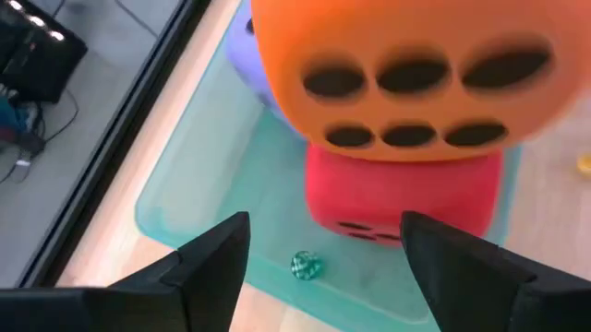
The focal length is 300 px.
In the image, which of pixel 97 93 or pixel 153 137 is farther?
pixel 97 93

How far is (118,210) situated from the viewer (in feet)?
0.883

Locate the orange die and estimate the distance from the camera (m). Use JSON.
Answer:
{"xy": [406, 74], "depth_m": 0.068}

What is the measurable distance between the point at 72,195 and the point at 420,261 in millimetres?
300

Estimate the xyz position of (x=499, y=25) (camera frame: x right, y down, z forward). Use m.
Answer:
(0.037, -0.026, 0.054)

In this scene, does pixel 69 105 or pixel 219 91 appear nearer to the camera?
pixel 219 91

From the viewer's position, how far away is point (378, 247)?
19.0 centimetres

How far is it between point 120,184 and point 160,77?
0.378 ft

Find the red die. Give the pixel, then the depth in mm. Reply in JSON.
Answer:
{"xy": [402, 188], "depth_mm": 116}

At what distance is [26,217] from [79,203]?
1792mm

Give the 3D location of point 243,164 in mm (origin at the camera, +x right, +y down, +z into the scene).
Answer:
(-44, -4, 244)

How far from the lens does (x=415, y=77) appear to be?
2.68 inches

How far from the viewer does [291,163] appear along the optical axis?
0.757 ft

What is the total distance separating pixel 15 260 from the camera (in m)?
1.455

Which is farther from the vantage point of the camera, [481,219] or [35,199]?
[35,199]

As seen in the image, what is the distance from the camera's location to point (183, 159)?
26.6cm

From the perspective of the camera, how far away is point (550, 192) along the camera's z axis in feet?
0.562

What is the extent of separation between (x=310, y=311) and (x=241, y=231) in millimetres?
122

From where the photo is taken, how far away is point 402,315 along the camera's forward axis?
173 millimetres
